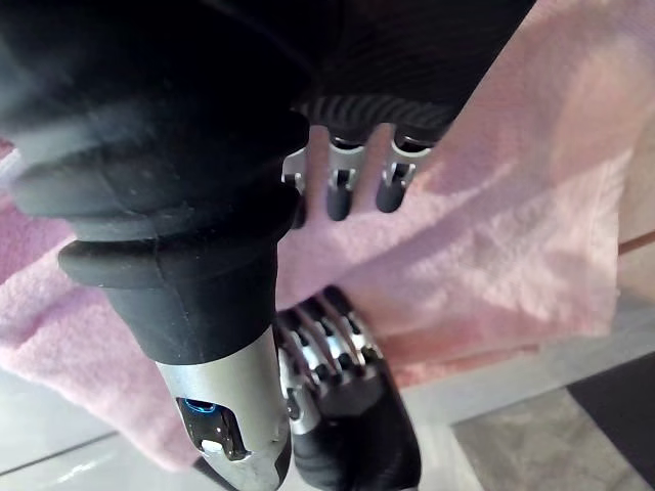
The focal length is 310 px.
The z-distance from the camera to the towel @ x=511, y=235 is 9 in.
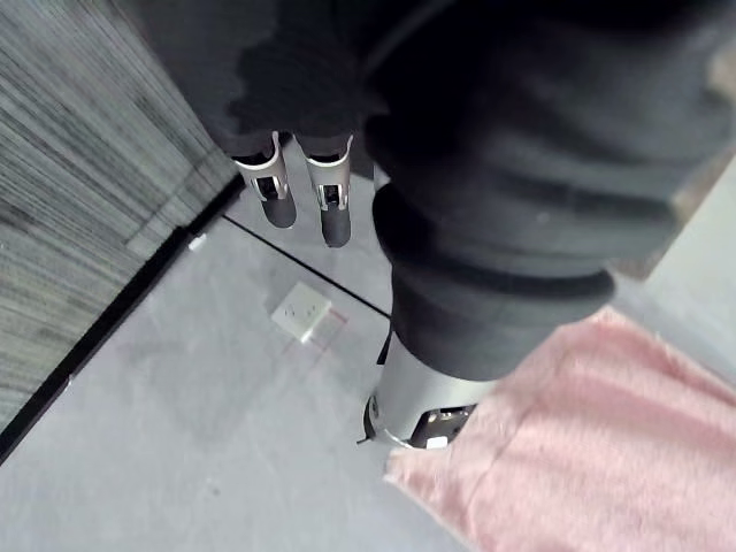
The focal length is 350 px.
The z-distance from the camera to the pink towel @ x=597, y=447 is 13 in.
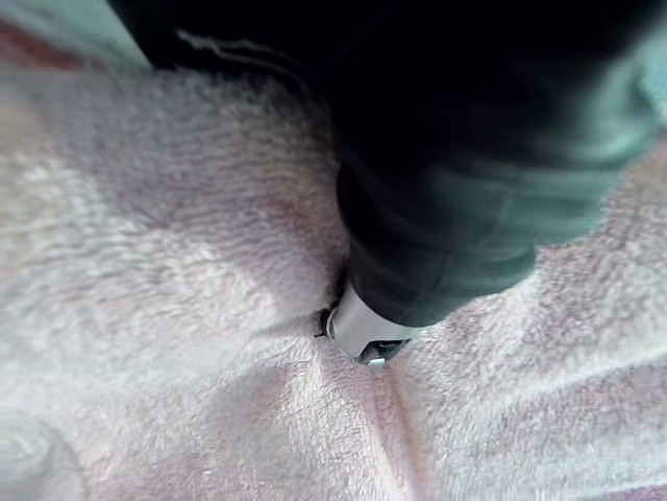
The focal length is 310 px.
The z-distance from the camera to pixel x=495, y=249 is 3 in.
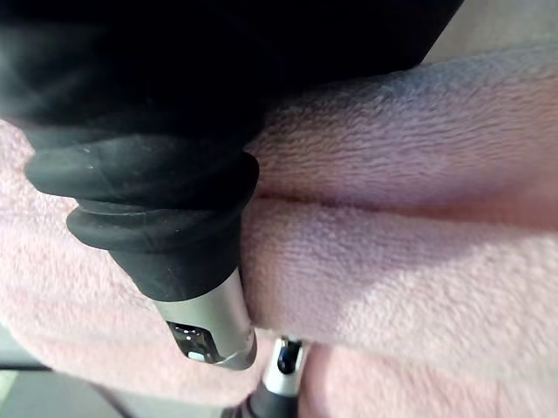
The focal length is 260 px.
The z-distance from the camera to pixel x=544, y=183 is 3 in.
